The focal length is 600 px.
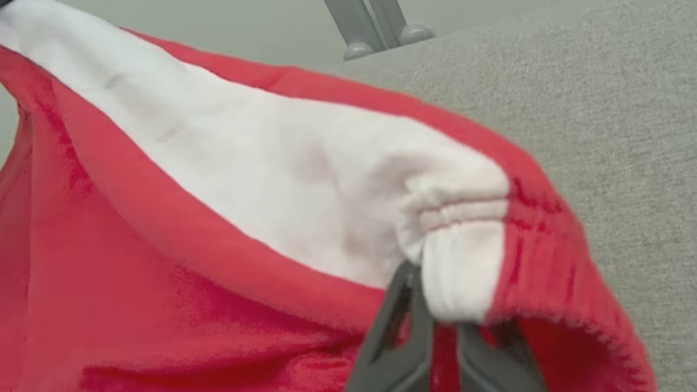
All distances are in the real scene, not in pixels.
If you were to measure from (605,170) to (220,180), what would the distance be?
5.08 inches

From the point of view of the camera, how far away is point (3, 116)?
2.909 feet

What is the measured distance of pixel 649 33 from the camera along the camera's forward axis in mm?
256

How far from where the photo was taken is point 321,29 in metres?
0.70

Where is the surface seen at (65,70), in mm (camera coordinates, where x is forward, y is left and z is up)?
(236, 104, 46)

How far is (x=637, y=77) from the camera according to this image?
0.761ft

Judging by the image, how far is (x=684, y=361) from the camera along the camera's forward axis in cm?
14.2

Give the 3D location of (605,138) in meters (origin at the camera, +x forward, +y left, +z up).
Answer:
(0.212, -0.095, 0.021)

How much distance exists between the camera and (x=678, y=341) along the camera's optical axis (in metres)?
0.15

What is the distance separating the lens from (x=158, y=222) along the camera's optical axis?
0.17 meters

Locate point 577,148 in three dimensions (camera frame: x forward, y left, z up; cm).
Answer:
(21.4, -8.5, 1.7)

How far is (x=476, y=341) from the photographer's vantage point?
8.1 centimetres

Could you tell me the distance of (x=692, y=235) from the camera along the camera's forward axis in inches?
6.56
